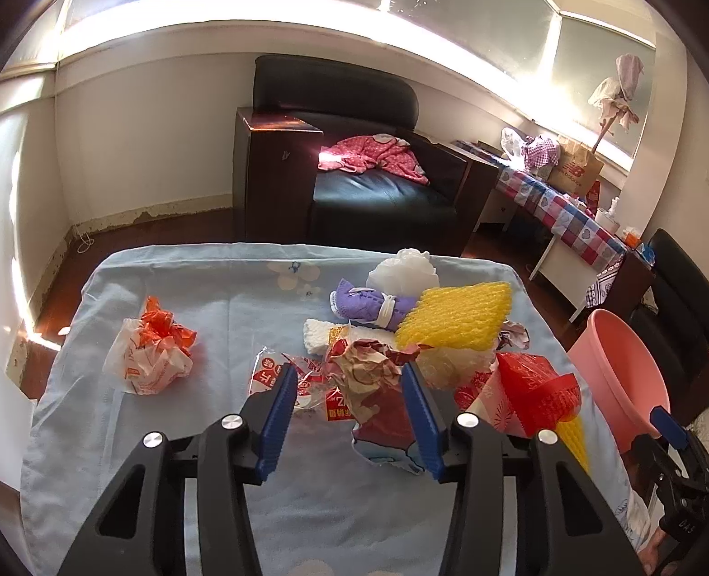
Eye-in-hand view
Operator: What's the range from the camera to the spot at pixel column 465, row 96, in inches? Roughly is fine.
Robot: 52in
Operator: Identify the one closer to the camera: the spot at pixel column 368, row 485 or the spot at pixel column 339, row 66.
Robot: The spot at pixel column 368, row 485
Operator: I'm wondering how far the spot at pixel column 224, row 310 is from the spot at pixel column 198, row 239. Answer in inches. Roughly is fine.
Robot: 40in
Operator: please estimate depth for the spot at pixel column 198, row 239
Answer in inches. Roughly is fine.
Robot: 41in
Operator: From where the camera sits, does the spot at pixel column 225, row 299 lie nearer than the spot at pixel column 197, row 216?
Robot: Yes
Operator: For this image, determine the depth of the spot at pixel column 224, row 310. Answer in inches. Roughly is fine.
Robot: 8in
